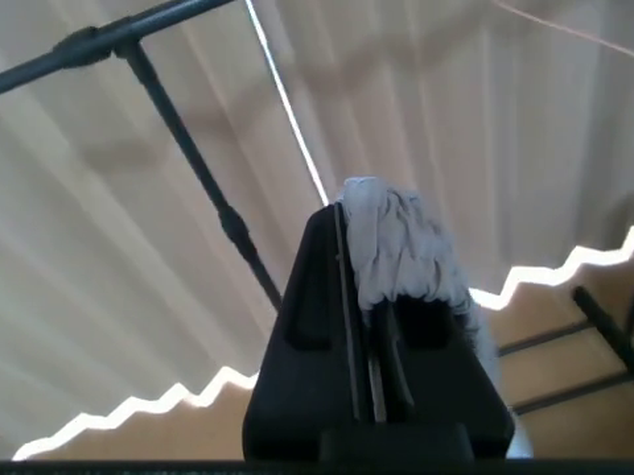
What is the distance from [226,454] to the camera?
3.975ft

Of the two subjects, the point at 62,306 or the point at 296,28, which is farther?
the point at 62,306

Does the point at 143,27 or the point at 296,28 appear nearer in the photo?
the point at 143,27

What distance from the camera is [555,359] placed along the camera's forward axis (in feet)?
3.744

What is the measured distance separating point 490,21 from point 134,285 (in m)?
0.945

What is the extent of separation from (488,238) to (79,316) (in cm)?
106.4

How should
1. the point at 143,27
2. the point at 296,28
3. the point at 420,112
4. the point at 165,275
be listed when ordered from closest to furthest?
the point at 143,27 < the point at 296,28 < the point at 420,112 < the point at 165,275

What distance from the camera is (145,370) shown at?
1.246m

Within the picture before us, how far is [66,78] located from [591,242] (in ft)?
4.411

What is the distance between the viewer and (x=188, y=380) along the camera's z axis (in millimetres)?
1316

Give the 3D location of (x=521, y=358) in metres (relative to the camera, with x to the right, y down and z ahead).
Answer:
(0.553, 0.330, 1.168)

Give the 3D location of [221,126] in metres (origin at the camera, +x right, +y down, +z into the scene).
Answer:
(-0.181, -0.208, 0.799)

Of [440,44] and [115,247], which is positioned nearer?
[440,44]

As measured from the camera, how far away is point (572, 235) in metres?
1.203

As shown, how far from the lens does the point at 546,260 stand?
1.259 metres

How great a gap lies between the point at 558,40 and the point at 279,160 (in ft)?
1.924

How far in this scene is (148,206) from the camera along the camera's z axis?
881 mm

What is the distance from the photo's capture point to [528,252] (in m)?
1.229

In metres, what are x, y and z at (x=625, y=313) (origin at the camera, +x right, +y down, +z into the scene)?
(0.833, 0.206, 1.156)

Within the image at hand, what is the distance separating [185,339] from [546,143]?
1.054 metres

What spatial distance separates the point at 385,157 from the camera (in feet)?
3.033

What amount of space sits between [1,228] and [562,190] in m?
1.273

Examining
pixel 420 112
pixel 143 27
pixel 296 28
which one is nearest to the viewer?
pixel 143 27
